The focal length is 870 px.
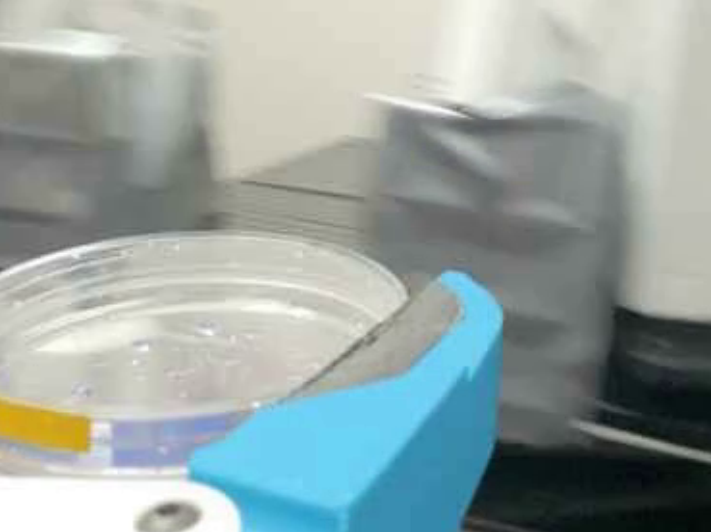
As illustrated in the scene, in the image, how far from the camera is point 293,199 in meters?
0.66

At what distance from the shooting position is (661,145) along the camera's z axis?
28.8 cm

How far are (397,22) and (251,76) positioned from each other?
0.20m

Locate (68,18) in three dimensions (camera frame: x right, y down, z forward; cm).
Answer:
(-14.9, -13.0, 46.6)

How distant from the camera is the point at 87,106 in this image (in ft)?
1.38

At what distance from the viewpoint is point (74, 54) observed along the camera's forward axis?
0.41 m

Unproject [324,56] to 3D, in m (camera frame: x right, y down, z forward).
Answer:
(-0.038, -0.253, 1.046)

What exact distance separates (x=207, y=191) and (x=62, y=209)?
0.426ft

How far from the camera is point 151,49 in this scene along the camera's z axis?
0.45m

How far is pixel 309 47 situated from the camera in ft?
3.44

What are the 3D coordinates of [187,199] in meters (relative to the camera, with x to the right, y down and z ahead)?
(-0.100, -0.040, 0.530)

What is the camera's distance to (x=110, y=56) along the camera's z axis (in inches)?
16.71

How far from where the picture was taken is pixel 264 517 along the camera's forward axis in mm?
73

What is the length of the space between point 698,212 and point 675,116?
0.117ft

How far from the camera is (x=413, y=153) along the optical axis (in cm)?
30.2
